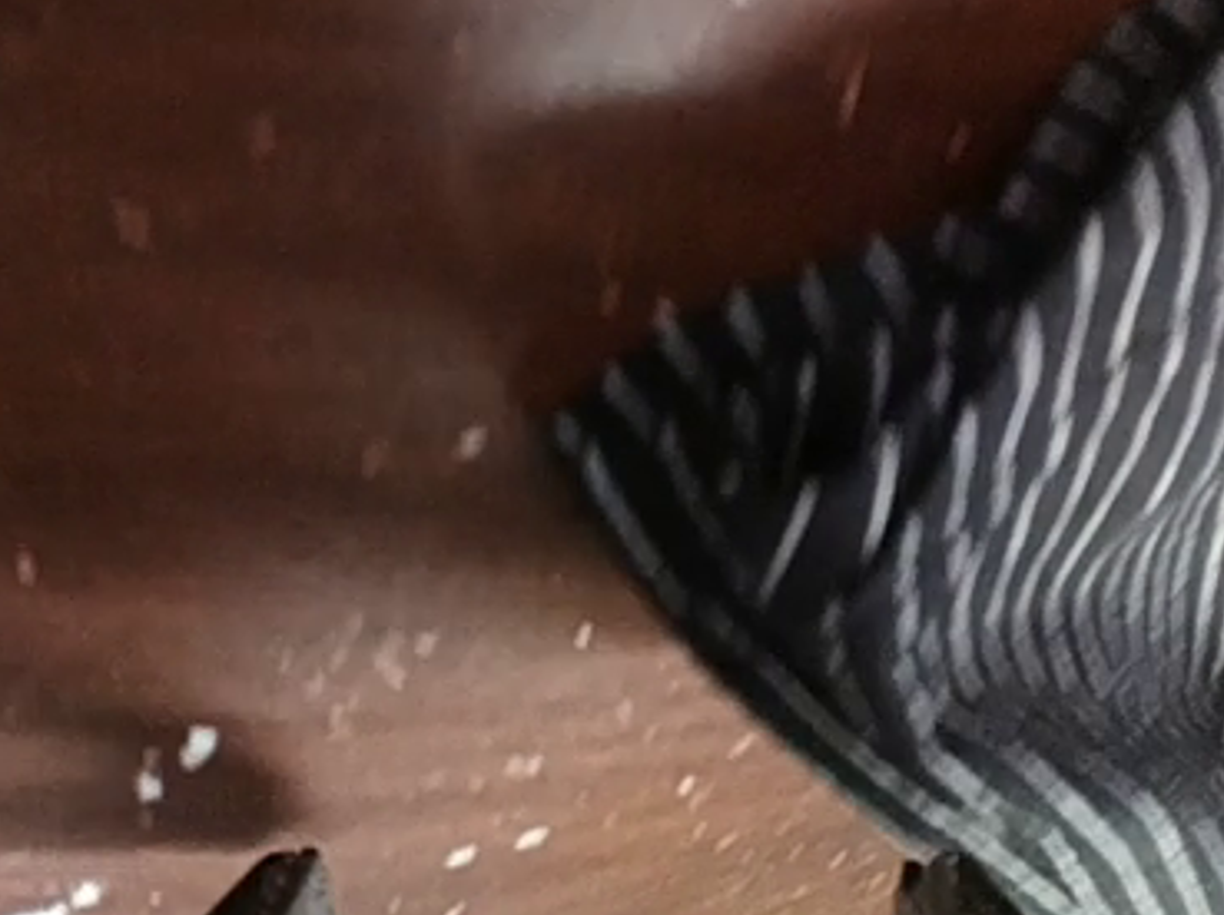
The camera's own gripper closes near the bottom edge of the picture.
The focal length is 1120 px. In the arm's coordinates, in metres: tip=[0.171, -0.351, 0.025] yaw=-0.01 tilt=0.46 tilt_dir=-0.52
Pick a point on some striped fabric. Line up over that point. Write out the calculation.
Striped fabric: pixel (1092, 508)
Spot straight below the gripper: (547, 766)
Gap right in the image ≈ 0.048 m
Gap up in the image ≈ 0.029 m
Image right, in the arm's axes = (cos(yaw), sin(yaw)) = (cos(-0.01), sin(-0.01)) = (1.000, -0.010)
Image up, in the arm's axes = (-sin(yaw), cos(yaw)) = (0.010, 1.000)
Move = gap right × image right + gap up × image up = 0.048 × (1.000, -0.010) + 0.029 × (0.010, 1.000) = (0.048, 0.029) m
New position = tip + move = (0.171, -0.351) + (0.048, 0.029) = (0.219, -0.322) m
Distance to move = √(0.048² + 0.029²) = 0.056 m
Lined up already (within 0.02 m)? 0.056 ≥ 0.02, so no
